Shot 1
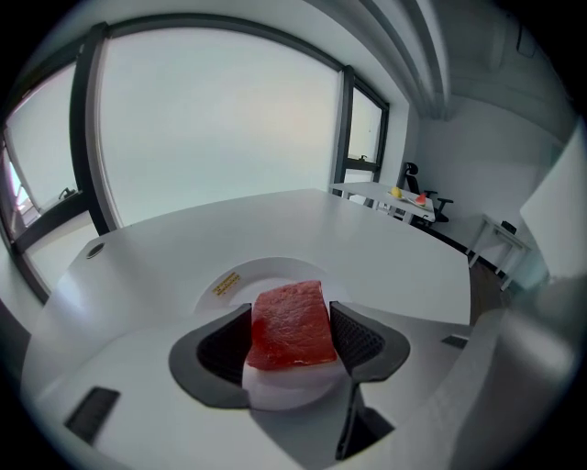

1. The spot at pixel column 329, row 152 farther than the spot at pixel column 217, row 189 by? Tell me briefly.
Around 36.0 cm deeper.
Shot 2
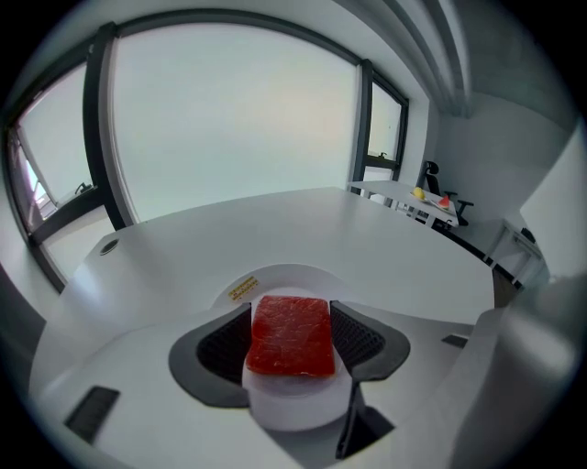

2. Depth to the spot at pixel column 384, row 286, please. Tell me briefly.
Close to 16.7 cm.
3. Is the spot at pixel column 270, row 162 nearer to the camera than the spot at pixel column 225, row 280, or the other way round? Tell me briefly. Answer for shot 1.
The spot at pixel column 225, row 280, it seems.
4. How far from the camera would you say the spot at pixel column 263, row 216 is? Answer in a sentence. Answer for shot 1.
It's roughly 33.8 cm from the lens.
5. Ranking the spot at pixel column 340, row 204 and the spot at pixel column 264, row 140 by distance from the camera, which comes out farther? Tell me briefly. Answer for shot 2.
Probably the spot at pixel column 264, row 140.
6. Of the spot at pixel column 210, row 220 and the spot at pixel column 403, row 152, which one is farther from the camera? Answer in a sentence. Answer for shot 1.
The more distant is the spot at pixel column 403, row 152.
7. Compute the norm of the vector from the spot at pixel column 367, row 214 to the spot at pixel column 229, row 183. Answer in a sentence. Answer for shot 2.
My estimate is 67.8 cm.
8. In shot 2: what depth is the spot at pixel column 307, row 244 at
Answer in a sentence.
I'd estimate 24.2 cm.
